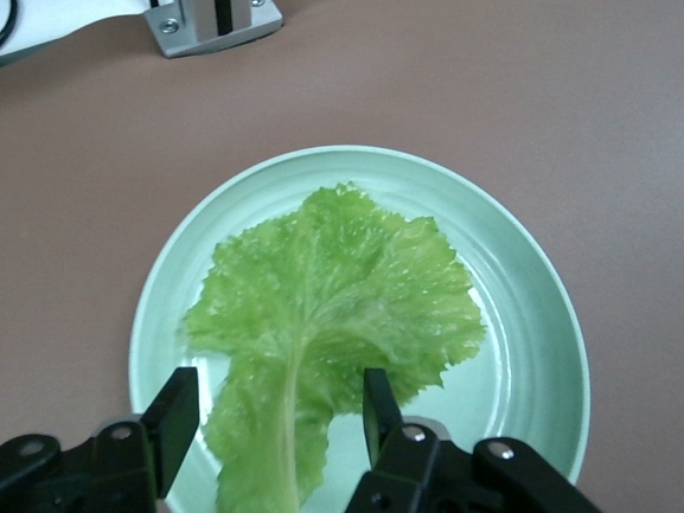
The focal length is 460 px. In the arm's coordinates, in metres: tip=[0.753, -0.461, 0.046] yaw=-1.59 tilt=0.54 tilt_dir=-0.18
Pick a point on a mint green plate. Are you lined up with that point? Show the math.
Mint green plate: pixel (524, 389)
Spot straight below the gripper: (277, 413)
Error right in the image ≈ 0.112 m
Error up in the image ≈ 0.010 m
Image right, in the arm's axes = (cos(yaw), sin(yaw)) = (cos(-1.59), sin(-1.59)) = (-0.019, -1.000)
Image up, in the arm's axes = (-sin(yaw), cos(yaw)) = (1.000, -0.019)
Move = error right * image right + error up * image up = 0.112 * (-0.019, -1.000) + 0.010 * (1.000, -0.019) = (0.008, -0.112) m
Target = tip + move = (0.753, -0.461) + (0.008, -0.112) = (0.761, -0.573) m
Distance to move = sqrt(0.008^2 + (-0.112)^2) = 0.112 m
Lined up (within 0.02 m)? 0.112 >= 0.02, so no
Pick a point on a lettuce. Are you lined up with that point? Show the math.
Lettuce: pixel (334, 288)
Spot straight below the gripper: (277, 413)
Error right in the image ≈ 0.025 m
Error up in the image ≈ 0.053 m
Image right, in the arm's axes = (cos(yaw), sin(yaw)) = (cos(-1.59), sin(-1.59)) = (-0.019, -1.000)
Image up, in the arm's axes = (-sin(yaw), cos(yaw)) = (1.000, -0.019)
Move = error right * image right + error up * image up = 0.025 * (-0.019, -1.000) + 0.053 * (1.000, -0.019) = (0.053, -0.026) m
Target = tip + move = (0.753, -0.461) + (0.053, -0.026) = (0.806, -0.487) m
Distance to move = sqrt(0.053^2 + (-0.026)^2) = 0.059 m
Lined up (within 0.02 m)? 0.059 >= 0.02, so no
